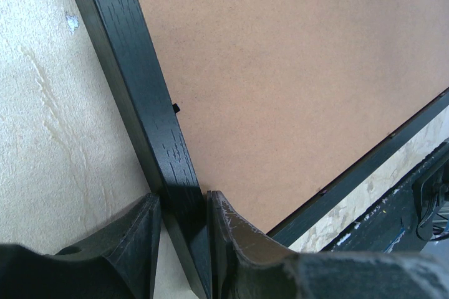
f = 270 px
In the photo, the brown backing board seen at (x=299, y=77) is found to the right of the gripper.
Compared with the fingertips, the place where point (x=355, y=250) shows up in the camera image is lower.
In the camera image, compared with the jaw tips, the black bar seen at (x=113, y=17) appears higher.
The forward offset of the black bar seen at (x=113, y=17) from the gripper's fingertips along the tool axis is 1.3 inches.
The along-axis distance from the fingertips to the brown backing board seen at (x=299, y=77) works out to 3.1 inches.
